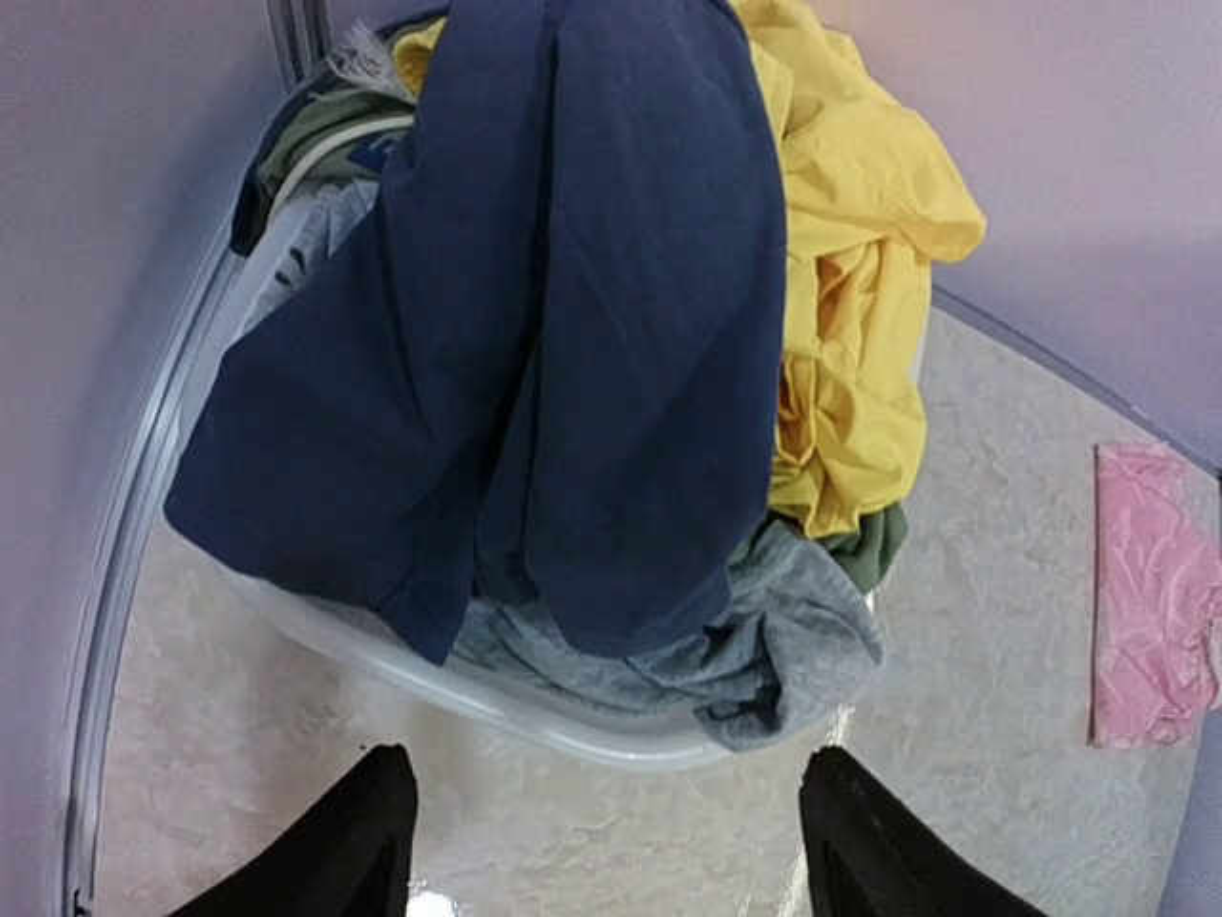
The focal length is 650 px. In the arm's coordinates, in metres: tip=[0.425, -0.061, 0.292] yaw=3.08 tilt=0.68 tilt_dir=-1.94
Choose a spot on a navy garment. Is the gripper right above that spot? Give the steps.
Navy garment: pixel (524, 371)
Where the gripper would land: (509, 664)
Offset right in the picture ≈ -0.005 m (measured in the arm's xy plane; from this camera angle, the point appears right of the landing spot)
Offset up in the picture ≈ 0.095 m
Picture right, in the arm's axes = (cos(yaw), sin(yaw)) = (cos(3.08), sin(3.08)) = (-0.998, 0.062)
Picture up, in the arm's axes = (-sin(yaw), cos(yaw)) = (-0.062, -0.998)
Move = offset right × picture right + offset up × picture up = -0.005 × (-0.998, 0.062) + 0.095 × (-0.062, -0.998) = (-0.001, -0.095) m
Goal = tip + move = (0.425, -0.061) + (-0.001, -0.095) = (0.424, -0.156) m
Distance to move = √((-0.001)² + (-0.095)²) = 0.095 m
Lined up (within 0.02 m)? 0.095 ≥ 0.02, so no
